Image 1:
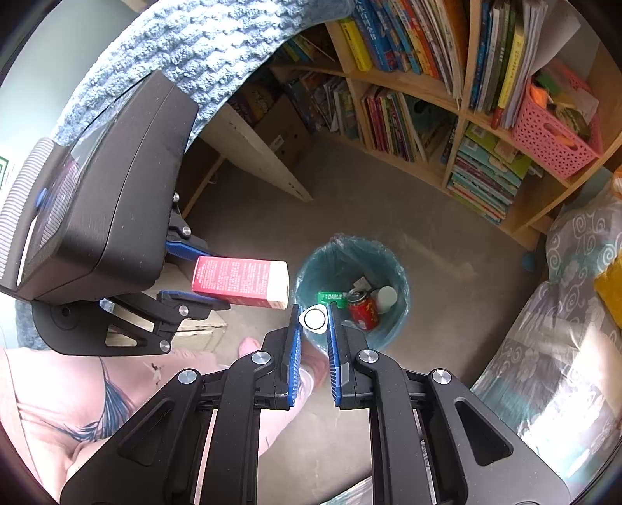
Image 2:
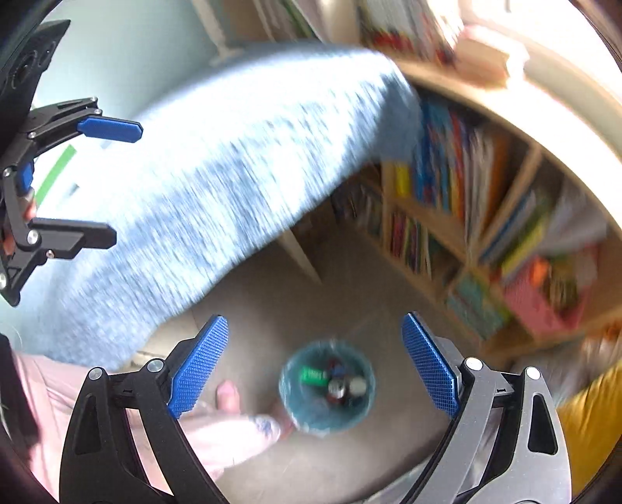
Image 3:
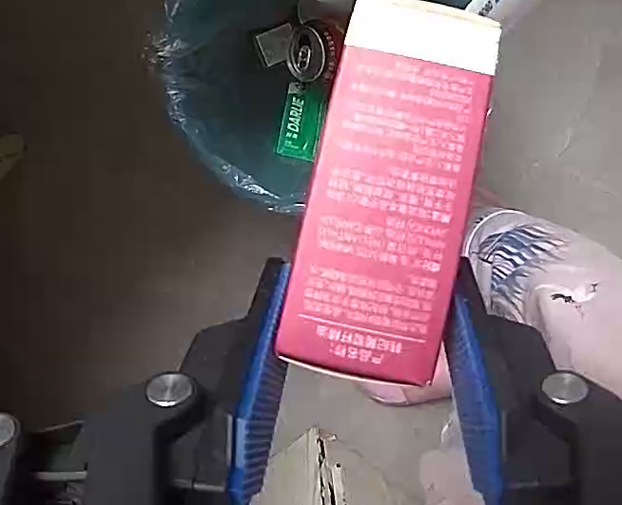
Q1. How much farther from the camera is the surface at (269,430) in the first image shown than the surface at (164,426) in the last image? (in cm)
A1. 26.5 centimetres

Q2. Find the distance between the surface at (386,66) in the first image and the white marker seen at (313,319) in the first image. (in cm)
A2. 55.7 centimetres

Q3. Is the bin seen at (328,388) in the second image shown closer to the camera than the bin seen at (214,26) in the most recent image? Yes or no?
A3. No

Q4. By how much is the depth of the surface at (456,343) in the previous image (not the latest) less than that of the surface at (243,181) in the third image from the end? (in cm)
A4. 24.3 centimetres

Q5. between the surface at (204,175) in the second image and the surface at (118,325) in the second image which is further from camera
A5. The surface at (118,325) in the second image

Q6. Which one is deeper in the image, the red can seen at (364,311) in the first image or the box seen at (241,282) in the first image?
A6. The red can

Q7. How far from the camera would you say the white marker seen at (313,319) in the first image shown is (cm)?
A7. 12.0 centimetres

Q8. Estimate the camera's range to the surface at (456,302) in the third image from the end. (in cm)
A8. 61.7 centimetres

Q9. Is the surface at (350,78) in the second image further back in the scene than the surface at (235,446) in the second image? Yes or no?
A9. No

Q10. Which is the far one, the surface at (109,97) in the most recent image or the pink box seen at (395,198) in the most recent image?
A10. The surface at (109,97) in the most recent image

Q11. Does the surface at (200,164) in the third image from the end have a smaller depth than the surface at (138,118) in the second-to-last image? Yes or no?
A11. No

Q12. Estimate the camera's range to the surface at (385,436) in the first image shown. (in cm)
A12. 4.4 centimetres

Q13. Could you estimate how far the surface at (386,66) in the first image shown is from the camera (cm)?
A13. 39.6 centimetres

